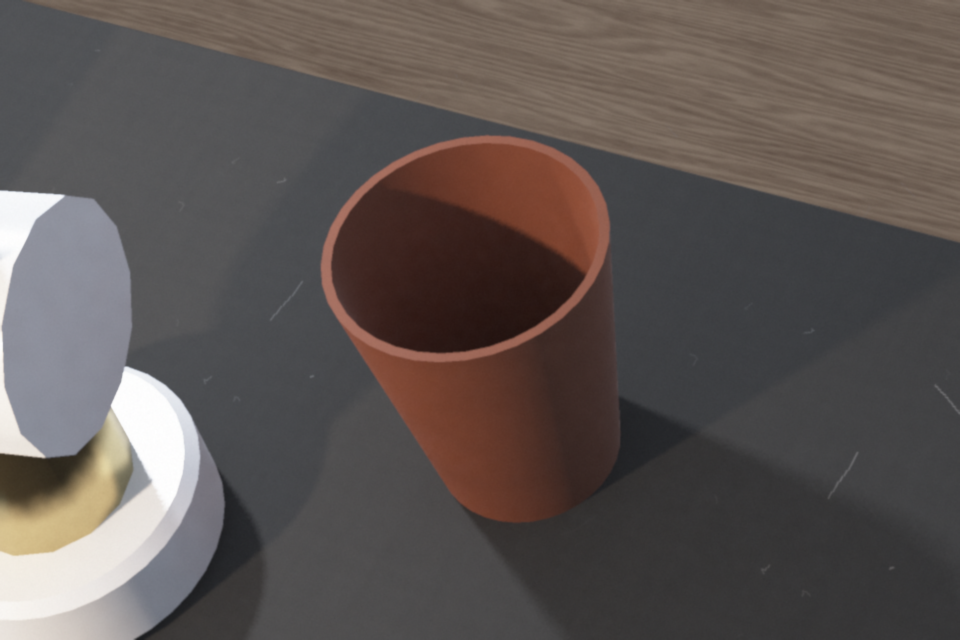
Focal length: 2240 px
A straight line from the cup near (483, 283) to the spot at pixel (386, 420) would be 2.5 in long.
The estimated distance from the spot at pixel (142, 368) to the spot at pixel (46, 251) is 6.5 in.
The cup near (483, 283) is at a depth of 28.2 in.
The spot at pixel (142, 368) is at a depth of 30.9 in.
The 3D distance between the spot at pixel (112, 174) and the spot at pixel (464, 505) comes to 8.6 in.
Looking at the spot at pixel (46, 251) and the spot at pixel (386, 420), what sits nearer the lens is the spot at pixel (46, 251).
The estimated depth of the spot at pixel (112, 174) from the camera is 33.5 in.
